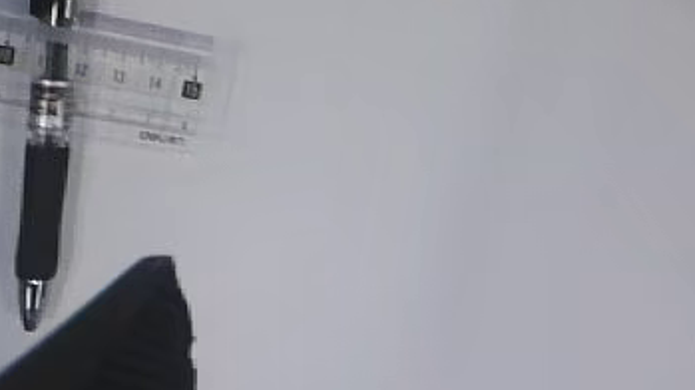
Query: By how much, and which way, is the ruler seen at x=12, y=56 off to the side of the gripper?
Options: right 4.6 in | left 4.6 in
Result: left 4.6 in
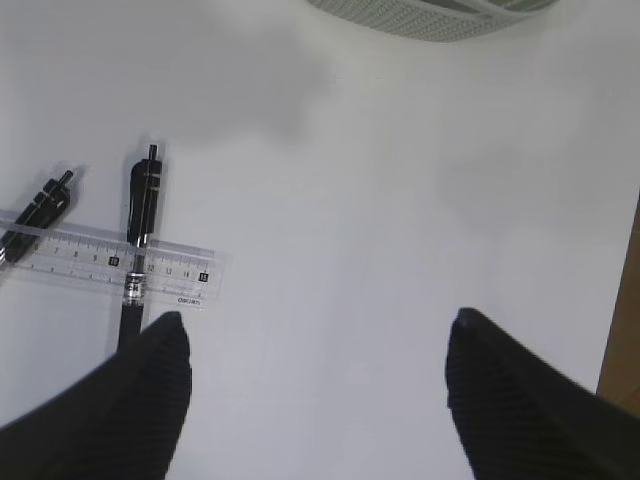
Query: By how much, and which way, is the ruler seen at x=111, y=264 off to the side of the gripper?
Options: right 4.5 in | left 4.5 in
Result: left 4.5 in
